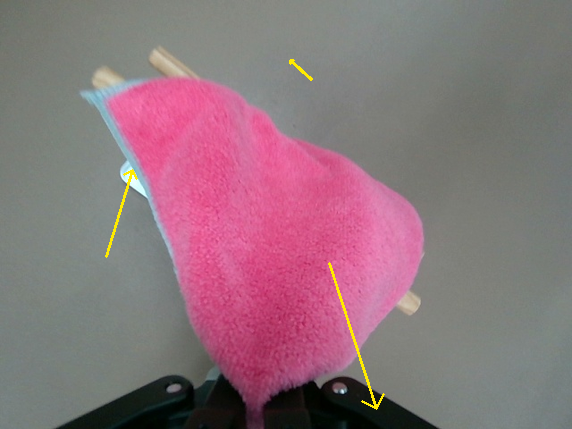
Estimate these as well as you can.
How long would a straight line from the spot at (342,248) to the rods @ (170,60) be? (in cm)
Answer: approx 17.9 cm
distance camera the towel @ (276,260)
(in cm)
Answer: Approximately 13.2 cm.
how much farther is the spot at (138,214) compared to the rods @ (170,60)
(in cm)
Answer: Around 7.8 cm, I think.
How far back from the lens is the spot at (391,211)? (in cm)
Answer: Close to 17.0 cm.
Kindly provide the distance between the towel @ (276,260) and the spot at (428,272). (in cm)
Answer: Approximately 28.4 cm.
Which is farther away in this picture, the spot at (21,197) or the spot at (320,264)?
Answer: I think the spot at (21,197).
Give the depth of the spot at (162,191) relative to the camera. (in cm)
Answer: About 14.0 cm.
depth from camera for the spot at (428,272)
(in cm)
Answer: About 36.7 cm from the camera.
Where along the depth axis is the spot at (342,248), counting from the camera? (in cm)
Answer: Depth: 13.7 cm.
